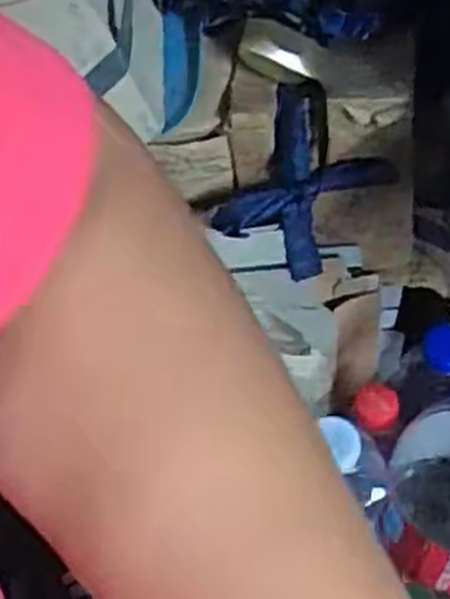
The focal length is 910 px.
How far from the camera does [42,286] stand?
22.1 cm

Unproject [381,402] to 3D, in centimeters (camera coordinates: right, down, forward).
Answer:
(10.2, 6.6, 60.1)

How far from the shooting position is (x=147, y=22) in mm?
579

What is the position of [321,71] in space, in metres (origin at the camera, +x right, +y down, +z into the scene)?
(0.057, -0.135, 0.527)

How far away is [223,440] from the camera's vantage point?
0.214m

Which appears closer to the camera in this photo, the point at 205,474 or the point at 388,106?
the point at 205,474

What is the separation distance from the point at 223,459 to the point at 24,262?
0.067 metres

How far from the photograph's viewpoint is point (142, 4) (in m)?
0.563

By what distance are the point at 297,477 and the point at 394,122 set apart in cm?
32.8

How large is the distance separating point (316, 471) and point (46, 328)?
0.239ft

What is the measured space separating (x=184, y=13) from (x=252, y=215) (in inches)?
5.45

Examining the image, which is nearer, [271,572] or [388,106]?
[271,572]

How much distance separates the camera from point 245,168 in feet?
1.797

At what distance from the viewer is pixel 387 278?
0.620 meters

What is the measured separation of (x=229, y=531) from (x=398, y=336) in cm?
48.0

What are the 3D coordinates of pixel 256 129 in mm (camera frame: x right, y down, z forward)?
(18, -97, 513)

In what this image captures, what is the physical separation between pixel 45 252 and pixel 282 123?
0.332 metres

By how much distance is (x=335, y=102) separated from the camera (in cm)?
50.5

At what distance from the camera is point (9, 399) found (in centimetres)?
22.9

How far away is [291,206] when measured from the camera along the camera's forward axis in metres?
0.537
